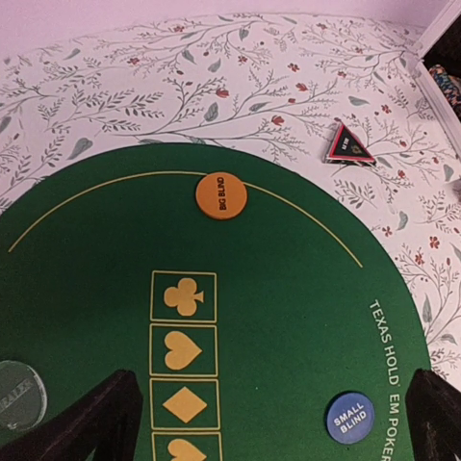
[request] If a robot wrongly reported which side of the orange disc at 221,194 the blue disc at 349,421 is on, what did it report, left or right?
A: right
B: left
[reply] B
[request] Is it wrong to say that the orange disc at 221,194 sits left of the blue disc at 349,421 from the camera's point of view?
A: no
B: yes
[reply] A
